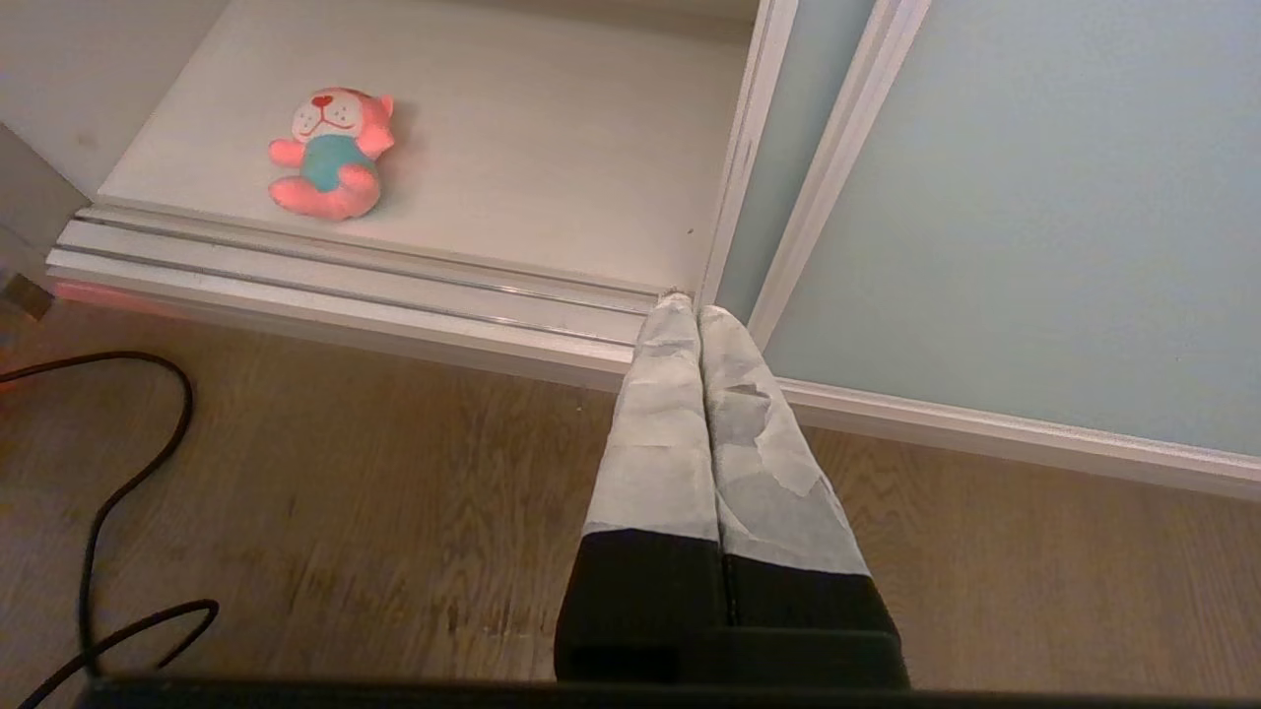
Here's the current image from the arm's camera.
Any idea how wide the soft pink toy at column 343, row 139 is? I'd say 4.6in.
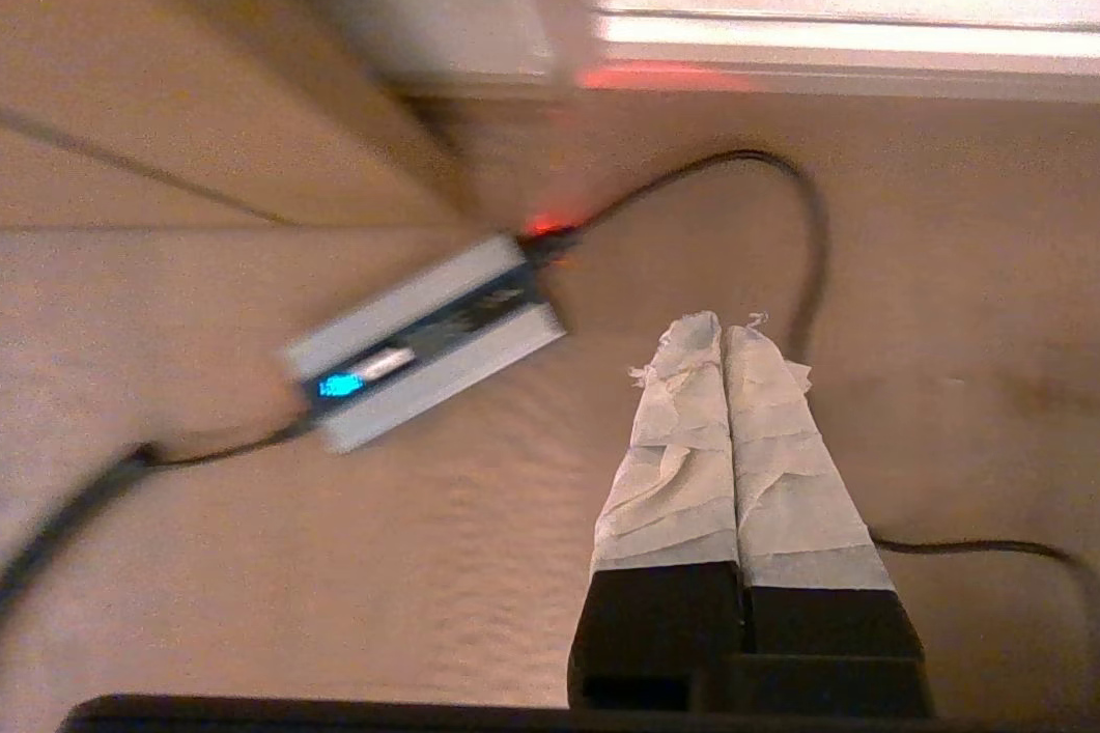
Any idea how wide the adapter at column 462, row 321 is? I'd say 3.9in.
